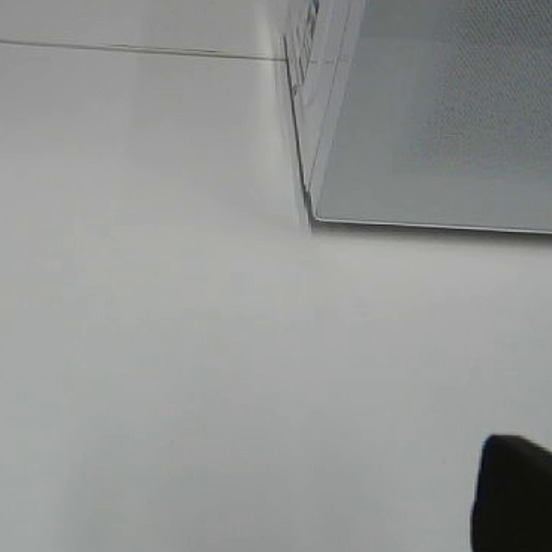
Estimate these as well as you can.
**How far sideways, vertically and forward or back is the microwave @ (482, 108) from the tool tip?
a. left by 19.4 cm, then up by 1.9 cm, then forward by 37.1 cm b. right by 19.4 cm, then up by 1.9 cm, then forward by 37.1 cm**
b

